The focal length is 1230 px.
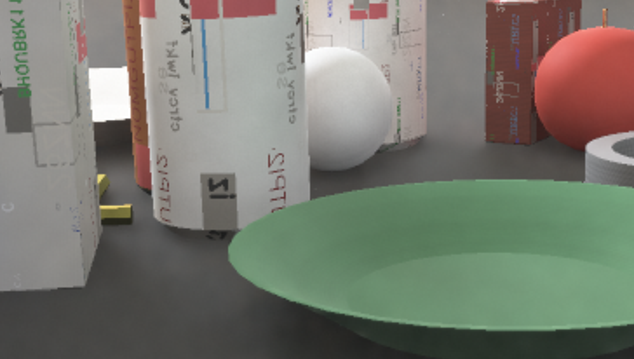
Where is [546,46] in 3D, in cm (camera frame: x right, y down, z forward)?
(13.3, -7.7, 73.1)

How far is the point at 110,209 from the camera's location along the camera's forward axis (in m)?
0.572

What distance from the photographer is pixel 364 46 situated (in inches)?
27.63

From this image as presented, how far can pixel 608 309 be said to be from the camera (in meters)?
0.423

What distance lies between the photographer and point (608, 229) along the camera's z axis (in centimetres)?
49.2

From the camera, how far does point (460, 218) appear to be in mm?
512

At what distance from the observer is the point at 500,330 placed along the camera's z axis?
34.5 centimetres

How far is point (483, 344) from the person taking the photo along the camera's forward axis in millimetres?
365

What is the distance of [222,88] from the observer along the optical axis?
1.715ft

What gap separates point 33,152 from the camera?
46.5 cm
